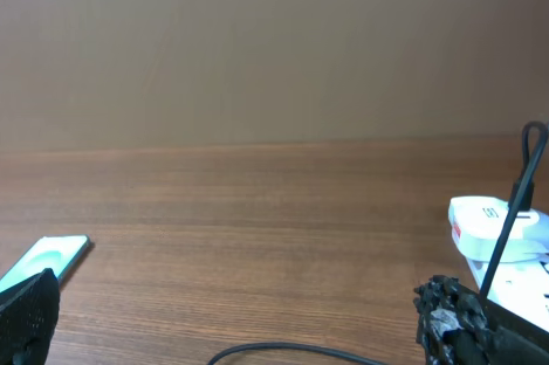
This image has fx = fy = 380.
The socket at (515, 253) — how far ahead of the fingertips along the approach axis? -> 16.8 centimetres
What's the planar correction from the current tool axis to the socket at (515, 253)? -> Right: 21.5 centimetres, then down: 12.5 centimetres
